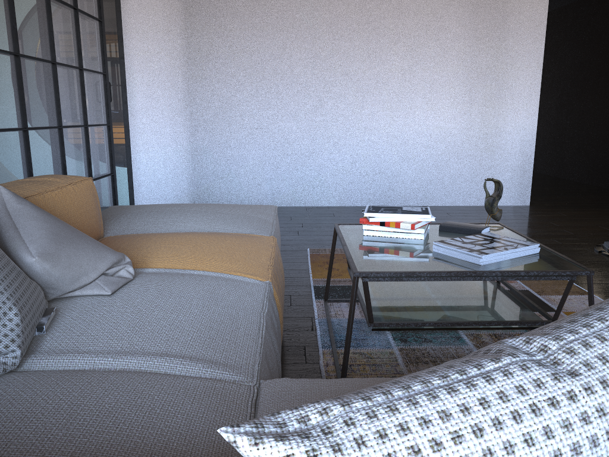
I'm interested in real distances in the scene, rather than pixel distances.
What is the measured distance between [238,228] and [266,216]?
355mm

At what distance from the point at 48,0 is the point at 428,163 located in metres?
3.52

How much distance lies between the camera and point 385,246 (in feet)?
6.47

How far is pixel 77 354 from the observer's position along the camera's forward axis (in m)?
1.08

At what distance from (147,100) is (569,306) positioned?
4.05m

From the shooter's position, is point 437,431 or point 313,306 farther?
point 313,306

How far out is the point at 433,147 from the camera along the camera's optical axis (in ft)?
17.0

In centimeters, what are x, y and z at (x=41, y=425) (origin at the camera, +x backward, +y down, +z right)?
(-82, 30, -41)

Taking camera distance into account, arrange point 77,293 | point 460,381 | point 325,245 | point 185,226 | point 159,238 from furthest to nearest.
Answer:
1. point 325,245
2. point 185,226
3. point 159,238
4. point 77,293
5. point 460,381

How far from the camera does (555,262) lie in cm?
176

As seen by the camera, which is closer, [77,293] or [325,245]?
[77,293]

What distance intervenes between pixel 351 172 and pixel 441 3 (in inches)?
69.1

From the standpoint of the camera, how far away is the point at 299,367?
1900mm

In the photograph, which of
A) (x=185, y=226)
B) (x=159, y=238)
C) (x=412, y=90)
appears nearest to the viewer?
(x=159, y=238)

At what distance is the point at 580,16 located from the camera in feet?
23.4

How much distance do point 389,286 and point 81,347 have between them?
4.43ft

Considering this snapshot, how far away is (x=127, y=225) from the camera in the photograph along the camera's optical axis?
2500mm

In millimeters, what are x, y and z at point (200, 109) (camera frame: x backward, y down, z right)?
(-5034, -1165, -996)

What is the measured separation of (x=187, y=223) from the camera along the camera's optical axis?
2.52 metres

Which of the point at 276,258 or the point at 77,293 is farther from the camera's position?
the point at 276,258

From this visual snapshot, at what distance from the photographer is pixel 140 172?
5.15 meters

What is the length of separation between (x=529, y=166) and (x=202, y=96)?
129 inches

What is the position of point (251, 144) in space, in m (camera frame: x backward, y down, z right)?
(-5.12, -0.85, -0.51)
